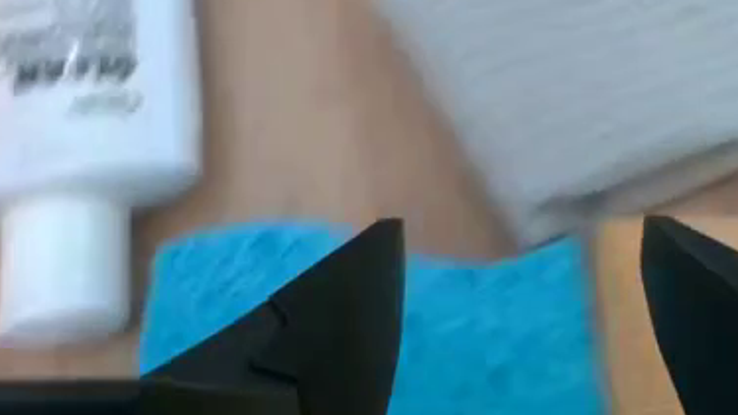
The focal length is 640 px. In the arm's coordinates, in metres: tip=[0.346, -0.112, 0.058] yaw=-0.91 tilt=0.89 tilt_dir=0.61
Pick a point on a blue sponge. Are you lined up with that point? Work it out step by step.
Blue sponge: pixel (496, 406)
Where the gripper would land if lowered vertically: (484, 329)
Gap right in the picture ≈ 0.003 m
Gap up in the picture ≈ -0.019 m
Picture right, in the arm's axes = (cos(yaw), sin(yaw)) = (cos(-0.91), sin(-0.91)) = (0.614, -0.790)
Picture up, in the arm's axes = (-sin(yaw), cos(yaw)) = (0.790, 0.614)
Move = gap right × picture right + gap up × picture up = 0.003 × (0.614, -0.790) + (-0.019) × (0.790, 0.614) = (-0.013, -0.014) m
Goal = tip + move = (0.346, -0.112) + (-0.013, -0.014) = (0.333, -0.126) m
Distance to move = √((-0.013)² + (-0.014)²) = 0.019 m
Lined up (within 0.02 m)? 0.019 < 0.02, so yes
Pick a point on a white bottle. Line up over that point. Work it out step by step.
White bottle: pixel (67, 93)
Where the gripper would land if lowered vertically: (484, 329)
Gap right in the picture ≈ -0.110 m
Gap up in the picture ≈ 0.053 m
Picture right, in the arm's axes = (cos(yaw), sin(yaw)) = (cos(-0.91), sin(-0.91)) = (0.614, -0.790)
Picture up, in the arm's axes = (-sin(yaw), cos(yaw)) = (0.790, 0.614)
Move = gap right × picture right + gap up × picture up = -0.110 × (0.614, -0.790) + 0.053 × (0.790, 0.614) = (-0.026, 0.119) m
Goal = tip + move = (0.346, -0.112) + (-0.026, 0.119) = (0.320, 0.007) m
Distance to move = √((-0.026)² + 0.119²) = 0.122 m
Lined up before moving (within 0.02 m)? 0.122 ≥ 0.02, so no
